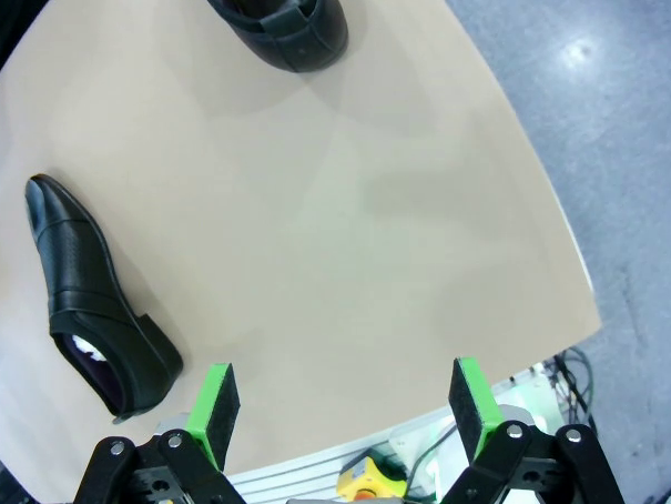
Who's farther from the camera here, pixel (566,465) or pixel (532,249)?
pixel (532,249)
Who's farther from the camera here, pixel (100,454) or pixel (311,211)?
pixel (311,211)
Who's farther from the camera here, pixel (480,329) or pixel (495,101)?
pixel (480,329)
How far does pixel (480,329) sit from pixel (100,454)?
about 31.7cm
